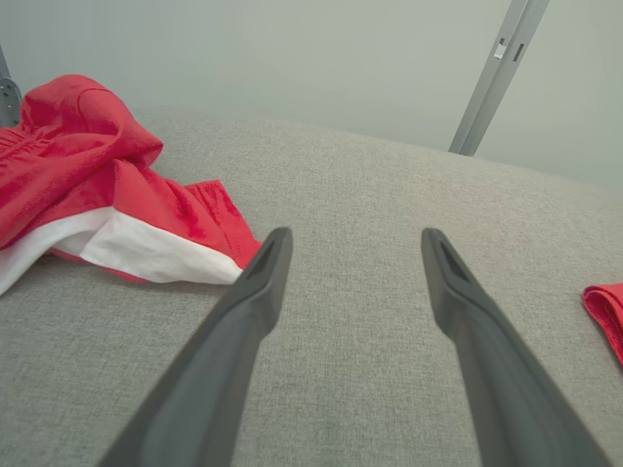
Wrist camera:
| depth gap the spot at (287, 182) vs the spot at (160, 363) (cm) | 13.0 |
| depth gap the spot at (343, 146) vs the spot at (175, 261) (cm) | 20.5 |
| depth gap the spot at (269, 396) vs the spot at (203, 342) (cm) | 9.9 |
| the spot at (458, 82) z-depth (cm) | 65.5 |
